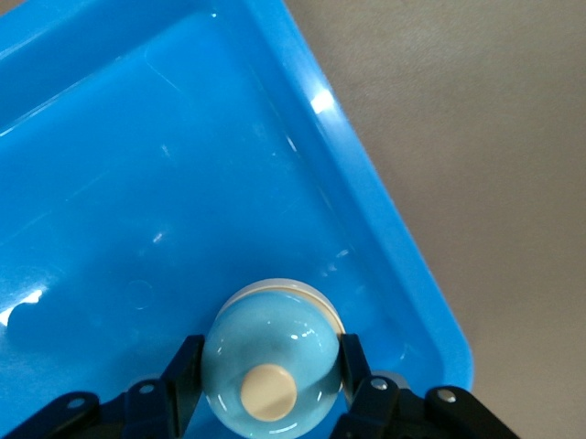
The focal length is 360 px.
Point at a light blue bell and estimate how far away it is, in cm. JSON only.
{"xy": [270, 371], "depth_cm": 12.5}
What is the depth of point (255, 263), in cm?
19.2
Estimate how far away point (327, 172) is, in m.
0.170
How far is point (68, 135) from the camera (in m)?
0.182
